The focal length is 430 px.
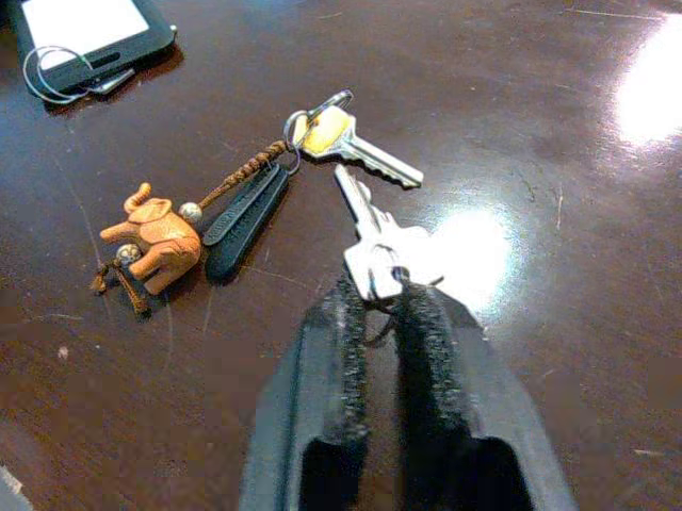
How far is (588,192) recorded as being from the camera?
134 millimetres

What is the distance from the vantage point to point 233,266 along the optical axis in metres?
0.14

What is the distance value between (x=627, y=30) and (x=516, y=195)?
9.6 centimetres

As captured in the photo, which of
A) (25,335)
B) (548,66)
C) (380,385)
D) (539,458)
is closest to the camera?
(539,458)

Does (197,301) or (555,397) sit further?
(197,301)

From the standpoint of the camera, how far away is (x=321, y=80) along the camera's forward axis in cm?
17.9

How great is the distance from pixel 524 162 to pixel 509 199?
17mm

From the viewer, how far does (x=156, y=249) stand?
0.412 ft

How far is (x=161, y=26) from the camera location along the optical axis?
0.682 ft

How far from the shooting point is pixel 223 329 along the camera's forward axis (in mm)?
127

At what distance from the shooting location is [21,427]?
0.12 metres

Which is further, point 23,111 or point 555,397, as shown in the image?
point 23,111

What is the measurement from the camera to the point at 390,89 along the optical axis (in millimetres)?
171

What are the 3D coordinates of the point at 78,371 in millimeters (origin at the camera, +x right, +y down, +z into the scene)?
(-76, 35, 125)

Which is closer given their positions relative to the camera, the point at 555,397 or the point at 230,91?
the point at 555,397

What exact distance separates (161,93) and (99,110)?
2.8cm

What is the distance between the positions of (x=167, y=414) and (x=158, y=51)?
0.17 meters

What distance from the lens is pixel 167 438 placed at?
0.369 ft

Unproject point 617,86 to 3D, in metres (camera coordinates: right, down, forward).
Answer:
(0.102, -0.060, 0.155)

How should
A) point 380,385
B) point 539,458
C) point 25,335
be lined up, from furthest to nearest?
point 25,335, point 380,385, point 539,458

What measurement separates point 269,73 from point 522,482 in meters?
0.18

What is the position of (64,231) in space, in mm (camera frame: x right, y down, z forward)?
(-98, -8, 154)

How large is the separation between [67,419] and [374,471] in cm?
8.5
